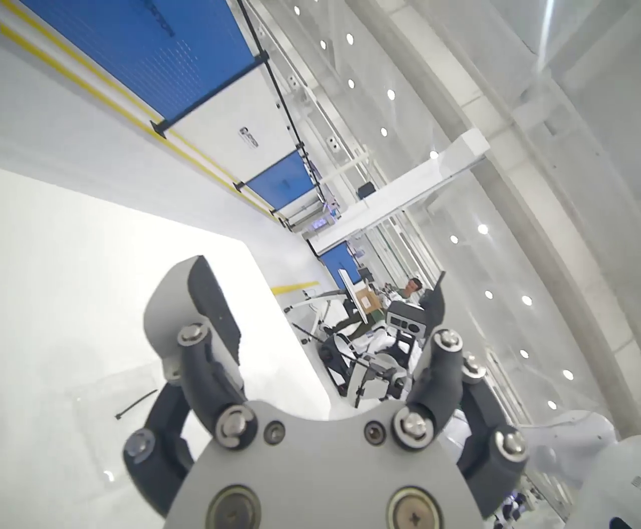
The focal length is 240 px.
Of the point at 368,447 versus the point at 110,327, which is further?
the point at 110,327

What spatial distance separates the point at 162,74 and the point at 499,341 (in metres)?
6.807

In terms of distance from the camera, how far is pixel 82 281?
10.16 inches

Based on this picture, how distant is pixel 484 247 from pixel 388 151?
2994 mm

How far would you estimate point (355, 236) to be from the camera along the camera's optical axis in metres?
5.141

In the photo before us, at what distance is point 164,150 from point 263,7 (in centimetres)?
473.8

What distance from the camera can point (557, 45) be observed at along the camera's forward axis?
2456mm

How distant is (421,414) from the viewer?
61mm

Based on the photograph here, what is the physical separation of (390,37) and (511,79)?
2311 millimetres

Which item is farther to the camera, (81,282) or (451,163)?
(451,163)

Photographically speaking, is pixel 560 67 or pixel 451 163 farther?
pixel 451 163

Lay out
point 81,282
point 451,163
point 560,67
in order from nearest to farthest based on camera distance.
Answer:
1. point 81,282
2. point 560,67
3. point 451,163

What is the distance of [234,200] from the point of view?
9.807 feet

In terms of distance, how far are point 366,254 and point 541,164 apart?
12.369 feet

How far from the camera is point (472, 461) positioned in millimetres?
65

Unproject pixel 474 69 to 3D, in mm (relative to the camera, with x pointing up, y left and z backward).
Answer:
(3243, -2456, -3739)

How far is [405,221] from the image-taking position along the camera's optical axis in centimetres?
603.6

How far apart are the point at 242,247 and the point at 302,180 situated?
3.415 metres

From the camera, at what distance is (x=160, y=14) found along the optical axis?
50.54 inches

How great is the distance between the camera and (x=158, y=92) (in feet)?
5.649

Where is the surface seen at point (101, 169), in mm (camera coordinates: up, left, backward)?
(512, 1211, -1217)

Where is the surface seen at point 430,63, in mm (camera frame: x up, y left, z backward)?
(3434, -1774, -3889)

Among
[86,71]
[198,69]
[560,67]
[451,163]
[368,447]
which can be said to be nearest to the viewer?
[368,447]
